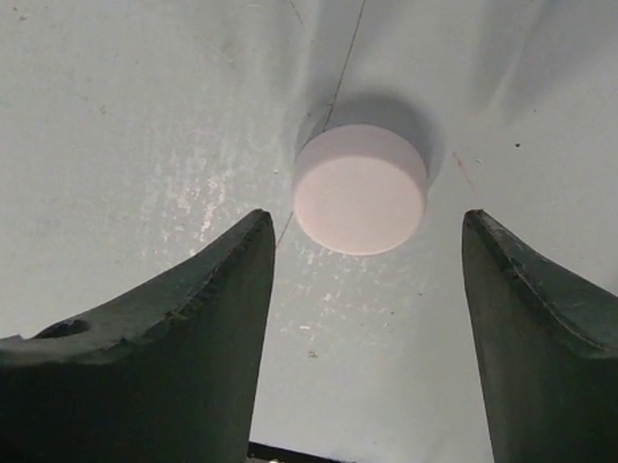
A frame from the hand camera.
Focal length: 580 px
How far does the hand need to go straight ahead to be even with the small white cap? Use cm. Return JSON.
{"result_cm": 1.2}
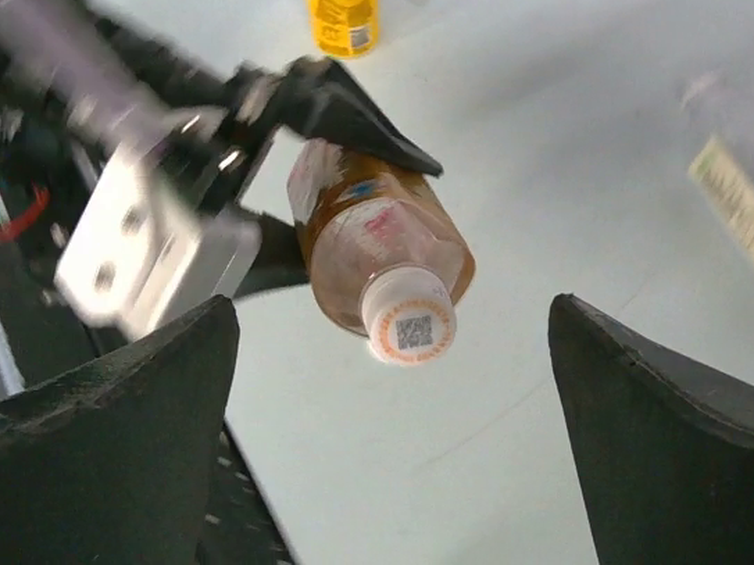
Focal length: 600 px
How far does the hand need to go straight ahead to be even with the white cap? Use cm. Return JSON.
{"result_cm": 2.5}
